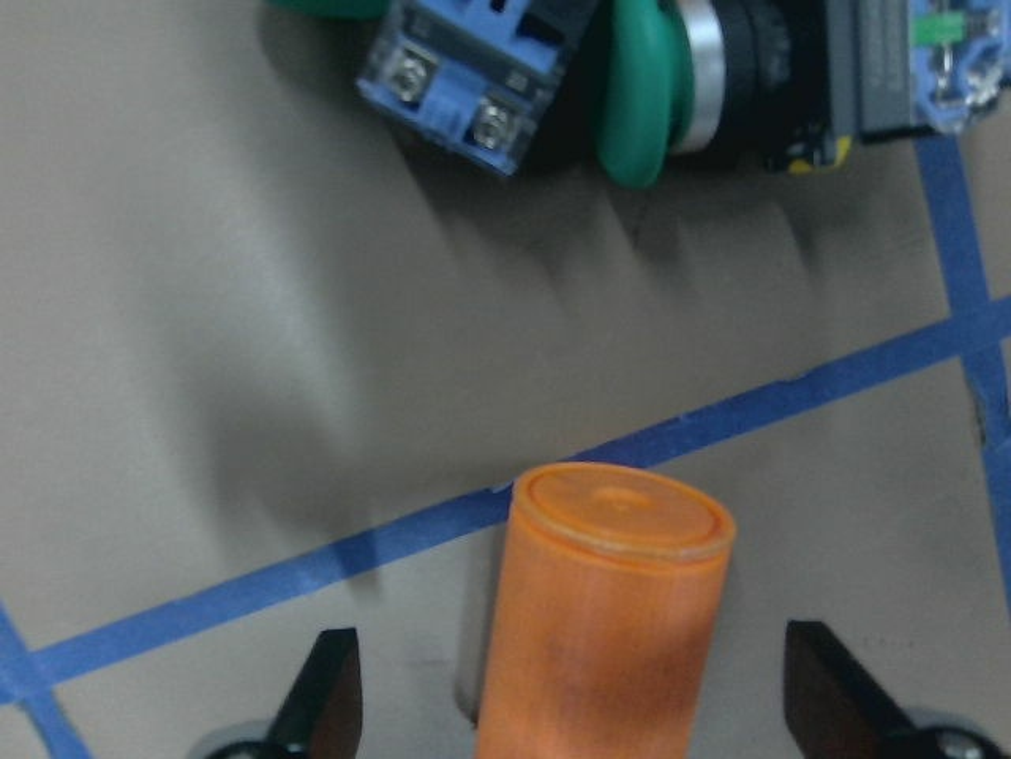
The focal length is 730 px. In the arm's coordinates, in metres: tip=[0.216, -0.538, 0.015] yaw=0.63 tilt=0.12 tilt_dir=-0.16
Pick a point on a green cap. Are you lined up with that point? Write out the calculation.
Green cap: pixel (640, 86)
Going straight down, the gripper lands at: (566, 645)
Offset right in the image ≈ 0.012 m
Offset up in the image ≈ 0.113 m
Image right, in the arm's axes = (cos(yaw), sin(yaw)) = (cos(0.63), sin(0.63)) = (0.808, 0.589)
Image up, in the arm's axes = (-sin(yaw), cos(yaw)) = (-0.589, 0.808)
Move = offset right × image right + offset up × image up = 0.012 × (0.808, 0.589) + 0.113 × (-0.589, 0.808) = (-0.057, 0.098) m
New position = tip + move = (0.216, -0.538) + (-0.057, 0.098) = (0.159, -0.440) m
Distance to move = √((-0.057)² + 0.098²) = 0.113 m
Lined up (within 0.02 m)? 0.113 ≥ 0.02, so no
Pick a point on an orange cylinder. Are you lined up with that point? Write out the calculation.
Orange cylinder: pixel (607, 617)
Going straight down, the gripper lands at: (566, 645)
Offset right in the image ≈ 0.005 m
Offset up in the image ≈ 0.017 m
Image right, in the arm's axes = (cos(yaw), sin(yaw)) = (cos(0.63), sin(0.63)) = (0.808, 0.589)
Image up, in the arm's axes = (-sin(yaw), cos(yaw)) = (-0.589, 0.808)
Move = offset right × image right + offset up × image up = 0.005 × (0.808, 0.589) + 0.017 × (-0.589, 0.808) = (-0.006, 0.017) m
New position = tip + move = (0.216, -0.538) + (-0.006, 0.017) = (0.210, -0.521) m
Distance to move = √((-0.006)² + 0.017²) = 0.018 m
Lined up (within 0.02 m)? 0.018 < 0.02, so yes
